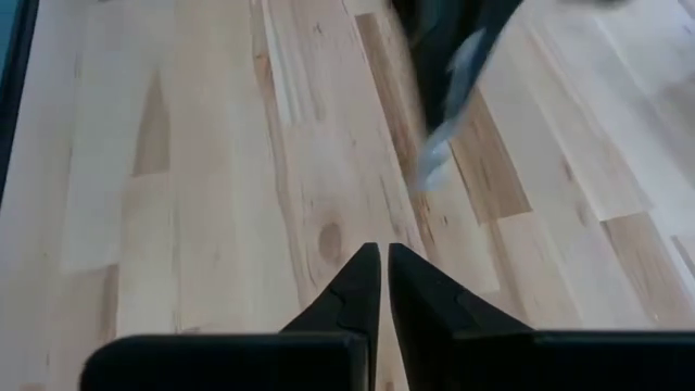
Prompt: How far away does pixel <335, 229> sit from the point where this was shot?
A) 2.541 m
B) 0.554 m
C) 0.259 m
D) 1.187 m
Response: C

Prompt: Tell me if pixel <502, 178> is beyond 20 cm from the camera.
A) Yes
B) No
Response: A

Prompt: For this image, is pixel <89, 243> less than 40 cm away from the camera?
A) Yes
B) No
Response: A

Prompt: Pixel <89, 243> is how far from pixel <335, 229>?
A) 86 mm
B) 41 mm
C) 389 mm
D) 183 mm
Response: D

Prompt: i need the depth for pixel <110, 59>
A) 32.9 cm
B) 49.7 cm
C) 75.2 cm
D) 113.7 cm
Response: A

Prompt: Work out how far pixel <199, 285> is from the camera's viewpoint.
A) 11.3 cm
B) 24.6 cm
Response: B

